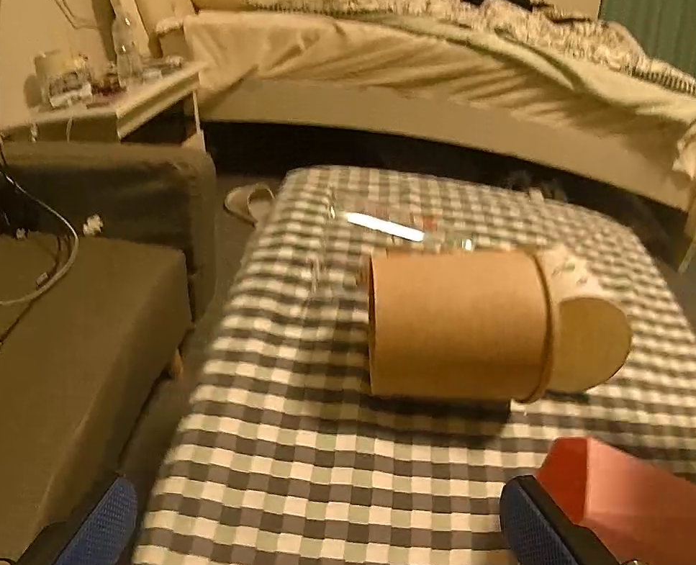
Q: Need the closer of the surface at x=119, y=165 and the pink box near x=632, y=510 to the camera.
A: pink box near x=632, y=510
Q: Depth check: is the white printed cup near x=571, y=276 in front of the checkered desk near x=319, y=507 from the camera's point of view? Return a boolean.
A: False
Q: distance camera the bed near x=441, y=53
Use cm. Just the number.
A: 116.1
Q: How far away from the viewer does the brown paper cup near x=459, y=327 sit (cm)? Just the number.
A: 19.7
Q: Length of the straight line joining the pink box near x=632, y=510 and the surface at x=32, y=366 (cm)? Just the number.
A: 63.7
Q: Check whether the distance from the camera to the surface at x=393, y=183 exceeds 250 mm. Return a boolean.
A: True
